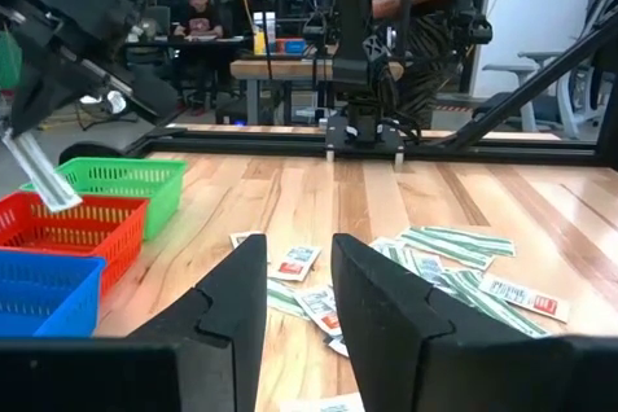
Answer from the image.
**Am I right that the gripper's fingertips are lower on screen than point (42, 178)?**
Yes.

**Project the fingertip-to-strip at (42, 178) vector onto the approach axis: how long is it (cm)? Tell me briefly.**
21.6 cm from the fingertips.

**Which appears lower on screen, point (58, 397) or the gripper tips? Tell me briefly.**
In the 2D image, point (58, 397) appears lower than the gripper tips.

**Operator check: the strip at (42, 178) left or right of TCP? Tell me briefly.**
The strip at (42, 178)? left.

